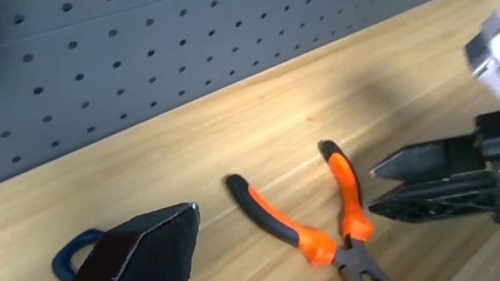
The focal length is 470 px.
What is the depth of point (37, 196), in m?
0.301
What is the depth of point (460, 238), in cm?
35.9
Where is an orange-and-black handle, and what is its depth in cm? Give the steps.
Position in the image: (313, 242)
Opposite edges: (226, 184), (333, 258)
Size in the image = √((333 − 226)² + (258 − 184)²) = 130 px
Actual size ≈ 9.2 cm
Depth = focal length × actual size / size in the image = 470 × 9.2 / 130 = 33.3 cm
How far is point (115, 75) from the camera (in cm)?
30.5
